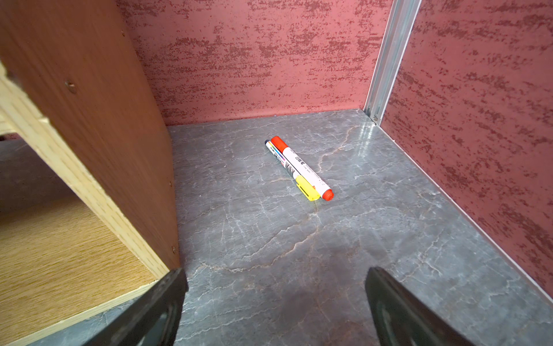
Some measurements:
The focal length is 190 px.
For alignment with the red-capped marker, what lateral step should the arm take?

Right: 1.6 in.

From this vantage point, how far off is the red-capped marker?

10.8 in.

